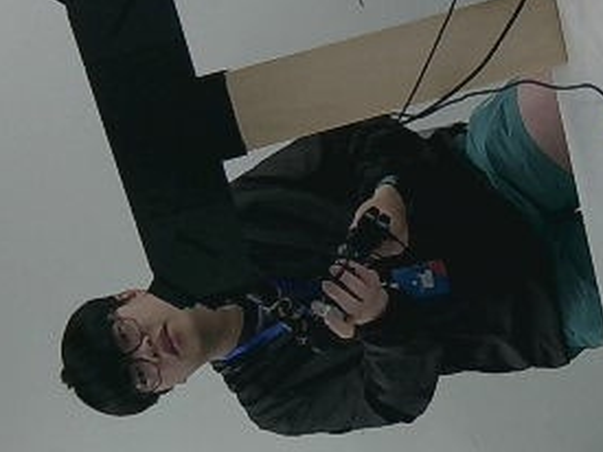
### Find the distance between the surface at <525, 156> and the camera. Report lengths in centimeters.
148.6cm

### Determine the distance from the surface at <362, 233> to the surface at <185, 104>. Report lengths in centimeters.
37.4cm

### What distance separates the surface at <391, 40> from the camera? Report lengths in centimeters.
119.9cm

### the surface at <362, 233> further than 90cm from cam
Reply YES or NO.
YES

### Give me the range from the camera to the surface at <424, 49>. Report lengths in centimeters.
119.5cm

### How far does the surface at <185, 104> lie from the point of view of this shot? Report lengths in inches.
47.7in

